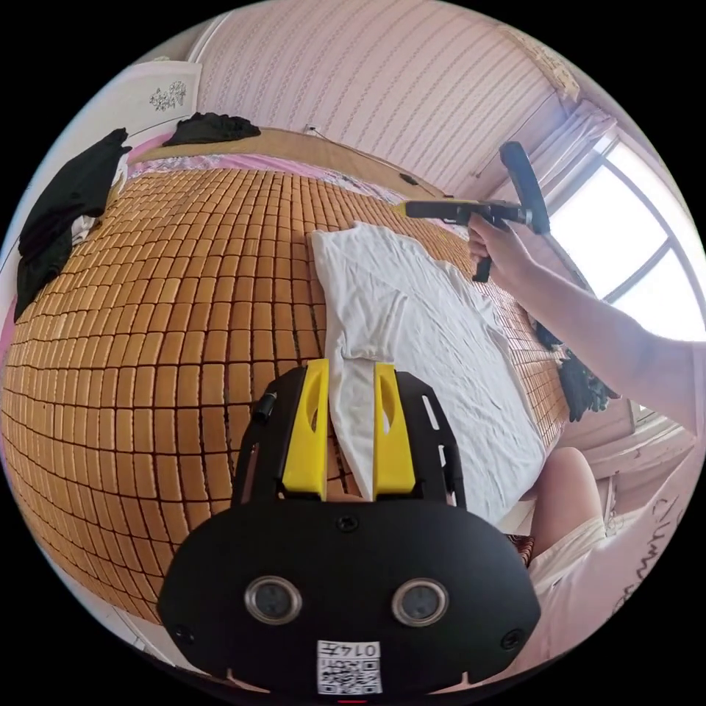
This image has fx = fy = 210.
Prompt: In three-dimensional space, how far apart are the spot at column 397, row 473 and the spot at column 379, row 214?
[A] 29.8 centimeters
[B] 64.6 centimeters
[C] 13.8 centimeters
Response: B

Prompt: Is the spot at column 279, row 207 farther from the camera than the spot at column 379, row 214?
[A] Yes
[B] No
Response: B

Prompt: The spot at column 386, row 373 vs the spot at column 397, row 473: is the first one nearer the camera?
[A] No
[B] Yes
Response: A

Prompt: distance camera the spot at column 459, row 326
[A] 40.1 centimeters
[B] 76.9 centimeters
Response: A

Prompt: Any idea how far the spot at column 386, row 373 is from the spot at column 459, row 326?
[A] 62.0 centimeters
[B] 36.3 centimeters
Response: B

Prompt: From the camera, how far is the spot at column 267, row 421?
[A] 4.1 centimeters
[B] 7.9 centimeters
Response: B

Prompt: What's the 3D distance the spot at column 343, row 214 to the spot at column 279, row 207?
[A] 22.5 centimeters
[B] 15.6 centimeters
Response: B

